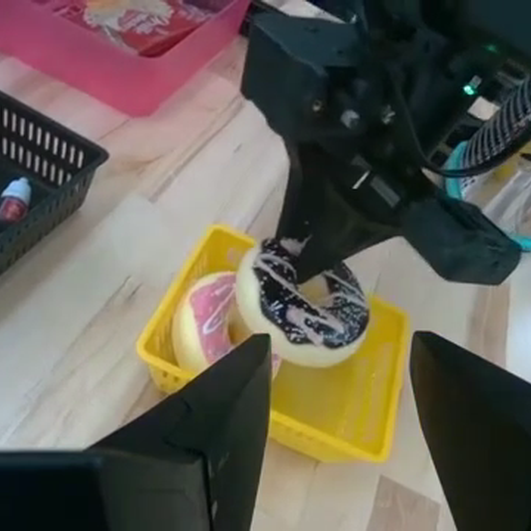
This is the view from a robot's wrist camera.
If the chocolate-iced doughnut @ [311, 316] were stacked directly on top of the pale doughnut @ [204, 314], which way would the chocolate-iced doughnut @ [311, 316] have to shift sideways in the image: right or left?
left
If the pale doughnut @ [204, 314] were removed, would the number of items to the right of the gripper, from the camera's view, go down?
no
